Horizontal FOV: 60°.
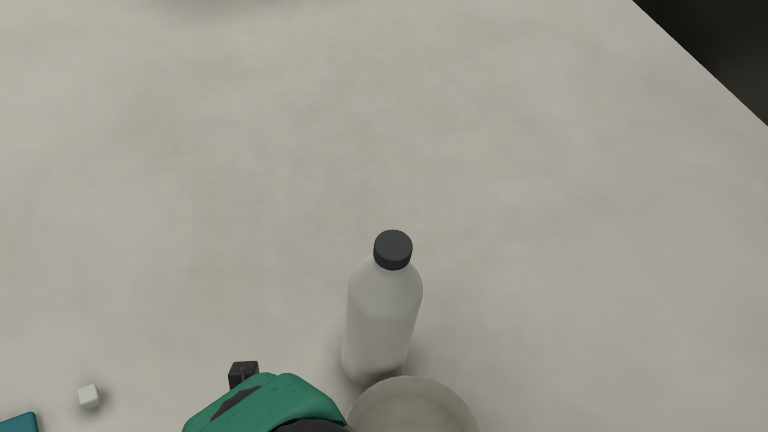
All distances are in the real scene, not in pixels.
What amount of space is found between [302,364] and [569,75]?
0.830 m

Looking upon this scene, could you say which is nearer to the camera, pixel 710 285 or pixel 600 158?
pixel 710 285

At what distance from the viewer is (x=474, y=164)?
1201mm

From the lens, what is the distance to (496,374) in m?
0.961

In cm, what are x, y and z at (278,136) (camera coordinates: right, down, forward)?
(-19.1, -14.4, 119.8)

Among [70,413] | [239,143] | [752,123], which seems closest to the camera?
[70,413]

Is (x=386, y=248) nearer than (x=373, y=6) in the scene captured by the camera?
Yes

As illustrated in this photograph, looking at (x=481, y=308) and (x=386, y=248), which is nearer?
(x=386, y=248)

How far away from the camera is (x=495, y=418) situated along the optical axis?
92.1 centimetres

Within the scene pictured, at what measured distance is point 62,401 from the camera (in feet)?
2.892

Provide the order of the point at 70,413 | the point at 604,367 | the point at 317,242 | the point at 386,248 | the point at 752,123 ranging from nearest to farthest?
the point at 386,248 → the point at 70,413 → the point at 604,367 → the point at 317,242 → the point at 752,123

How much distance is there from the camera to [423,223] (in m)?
1.111

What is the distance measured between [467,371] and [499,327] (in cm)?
9.1

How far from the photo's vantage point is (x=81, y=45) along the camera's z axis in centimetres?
129.4

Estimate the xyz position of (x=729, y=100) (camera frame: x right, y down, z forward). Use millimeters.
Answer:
(716, -239, 1371)

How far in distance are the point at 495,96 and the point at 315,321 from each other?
607mm

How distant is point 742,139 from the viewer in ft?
4.280

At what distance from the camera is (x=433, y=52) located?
1.377m

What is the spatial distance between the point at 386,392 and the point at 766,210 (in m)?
0.798

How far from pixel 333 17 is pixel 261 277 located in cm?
65.8

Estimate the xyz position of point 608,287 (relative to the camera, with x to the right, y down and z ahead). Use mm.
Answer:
(363, 115, 1068)

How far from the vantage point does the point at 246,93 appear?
125.6 centimetres

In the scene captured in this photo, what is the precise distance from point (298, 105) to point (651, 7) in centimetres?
177.6
